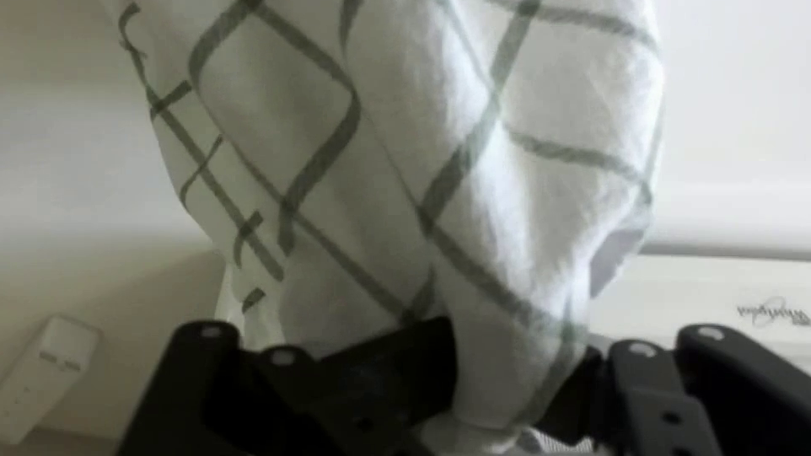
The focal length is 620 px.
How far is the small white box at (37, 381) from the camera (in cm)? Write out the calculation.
Actual size ≈ 4.9 cm
Opposite edges: (14, 364), (62, 399)
Size in the image = √((62 - 14)² + (399 - 364)²) = 59 px
Depth = focal length · actual size / size in the image = 620 · 4.9 / 59 = 51.5 cm
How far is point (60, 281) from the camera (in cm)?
45.2
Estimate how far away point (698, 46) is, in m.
0.288
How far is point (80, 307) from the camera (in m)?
0.475
